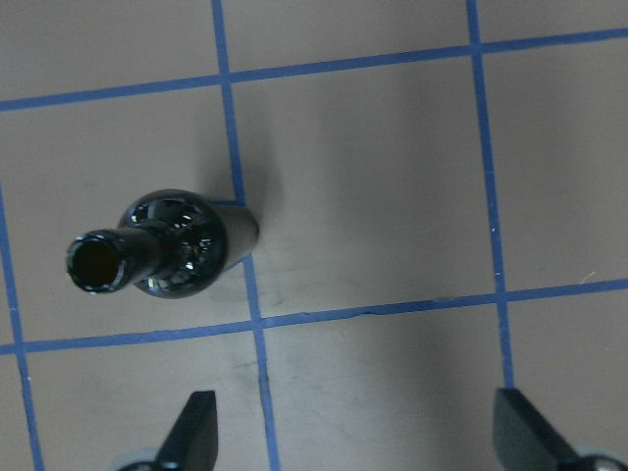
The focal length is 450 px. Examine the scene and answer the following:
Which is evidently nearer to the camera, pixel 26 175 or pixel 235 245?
pixel 235 245

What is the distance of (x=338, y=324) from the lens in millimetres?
450

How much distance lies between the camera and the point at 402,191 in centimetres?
44.2

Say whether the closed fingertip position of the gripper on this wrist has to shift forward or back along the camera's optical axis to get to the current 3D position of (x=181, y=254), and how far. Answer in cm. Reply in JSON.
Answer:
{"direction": "forward", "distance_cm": 10.0}

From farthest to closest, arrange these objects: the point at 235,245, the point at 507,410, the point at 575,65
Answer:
the point at 575,65 → the point at 235,245 → the point at 507,410

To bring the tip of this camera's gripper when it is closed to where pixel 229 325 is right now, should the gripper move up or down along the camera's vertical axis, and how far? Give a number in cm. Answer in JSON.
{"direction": "down", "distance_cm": 3.0}

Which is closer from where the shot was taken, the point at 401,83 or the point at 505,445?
the point at 505,445

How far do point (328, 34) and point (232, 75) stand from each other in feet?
0.327

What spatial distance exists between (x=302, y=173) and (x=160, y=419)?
0.285 metres

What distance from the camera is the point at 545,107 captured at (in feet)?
1.431

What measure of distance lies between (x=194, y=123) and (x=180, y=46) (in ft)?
0.243

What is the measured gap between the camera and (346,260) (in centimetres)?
44.7

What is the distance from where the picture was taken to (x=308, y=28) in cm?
43.5

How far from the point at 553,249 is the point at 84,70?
48.8cm

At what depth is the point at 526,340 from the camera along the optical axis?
44.8 centimetres

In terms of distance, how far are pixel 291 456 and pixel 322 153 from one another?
0.997 feet

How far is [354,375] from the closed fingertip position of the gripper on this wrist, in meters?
0.304

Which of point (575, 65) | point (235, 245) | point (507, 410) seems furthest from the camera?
point (575, 65)

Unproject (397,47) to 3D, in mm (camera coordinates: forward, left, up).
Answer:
(435, -78, 181)

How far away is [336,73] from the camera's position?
1.434ft

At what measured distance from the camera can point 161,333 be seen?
1.485ft

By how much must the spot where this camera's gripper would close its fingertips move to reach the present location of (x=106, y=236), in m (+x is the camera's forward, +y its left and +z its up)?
(0.040, 0.105, 0.058)

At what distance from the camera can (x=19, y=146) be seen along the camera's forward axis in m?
0.445

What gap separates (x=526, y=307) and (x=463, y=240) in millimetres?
91

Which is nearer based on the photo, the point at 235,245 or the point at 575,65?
the point at 235,245

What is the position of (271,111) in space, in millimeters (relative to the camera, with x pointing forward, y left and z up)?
(440, 44, 122)

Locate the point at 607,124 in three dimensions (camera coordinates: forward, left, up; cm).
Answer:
(43.6, -28.0, 10.9)
